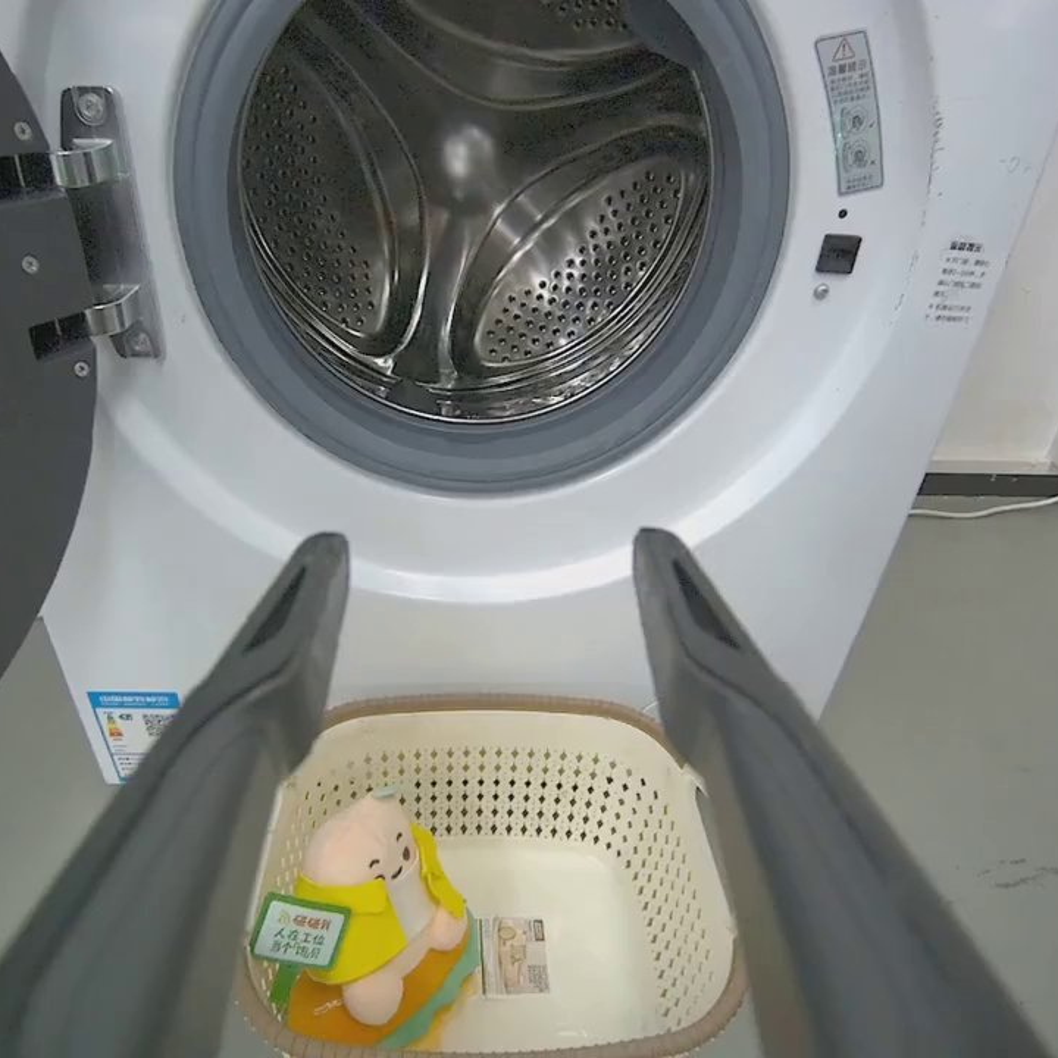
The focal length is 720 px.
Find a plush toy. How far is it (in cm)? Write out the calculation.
Pixel: (373, 872)
Edges: (309, 843), (427, 954)
Span in pixels = sqrt((427 - 309)**2 + (954 - 843)**2) = 162 px
Physical span ~ 10.3 cm
Distance = focal length * physical span / span in pixels = 720 * 10.3 / 162 = 45.8 cm
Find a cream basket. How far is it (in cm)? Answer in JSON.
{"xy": [544, 781], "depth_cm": 57.0}
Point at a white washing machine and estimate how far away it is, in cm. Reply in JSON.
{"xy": [93, 296], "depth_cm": 36.1}
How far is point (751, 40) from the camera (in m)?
0.35
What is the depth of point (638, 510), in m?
0.49
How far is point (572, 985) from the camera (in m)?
0.51
